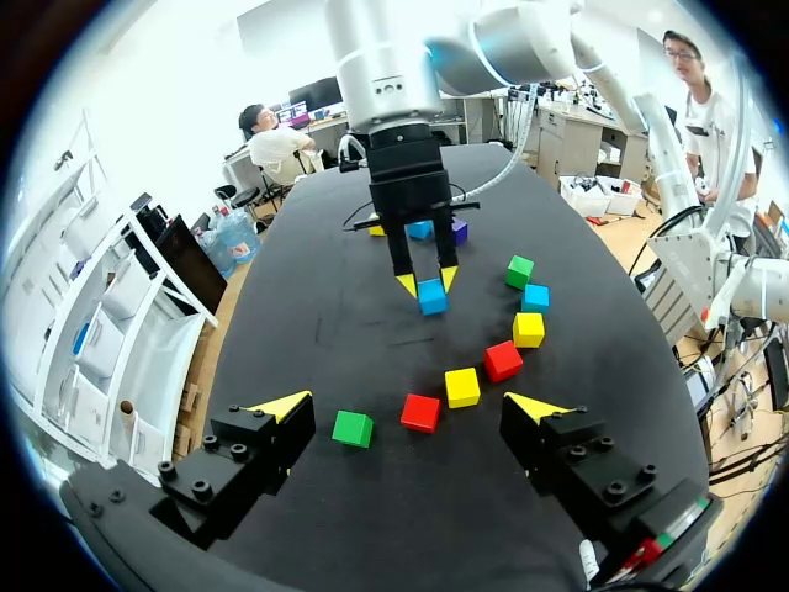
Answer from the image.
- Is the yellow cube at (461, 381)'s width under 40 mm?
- Yep
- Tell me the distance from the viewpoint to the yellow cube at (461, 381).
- 239 mm
